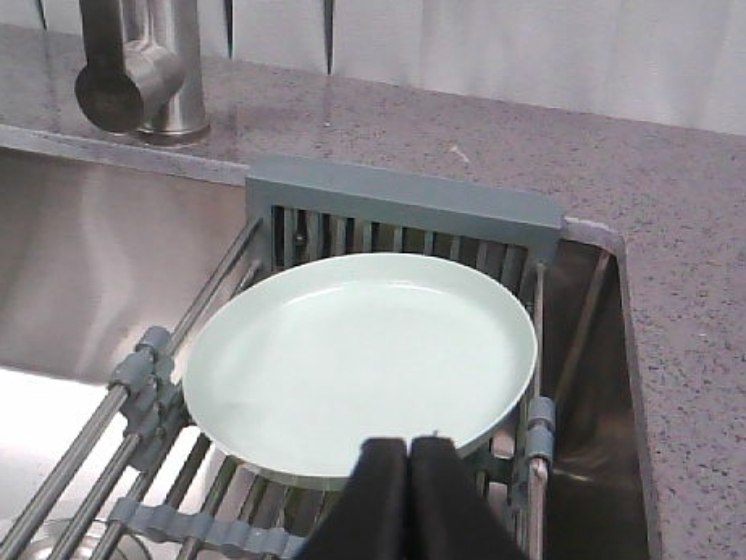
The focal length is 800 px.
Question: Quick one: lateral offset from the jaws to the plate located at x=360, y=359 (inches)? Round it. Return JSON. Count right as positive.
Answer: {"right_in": -1}

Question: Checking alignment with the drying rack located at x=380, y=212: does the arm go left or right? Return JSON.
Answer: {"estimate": "left"}

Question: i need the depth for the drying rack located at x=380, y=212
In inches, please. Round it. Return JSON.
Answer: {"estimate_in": 19}

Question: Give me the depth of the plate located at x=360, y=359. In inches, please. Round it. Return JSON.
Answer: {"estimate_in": 17}

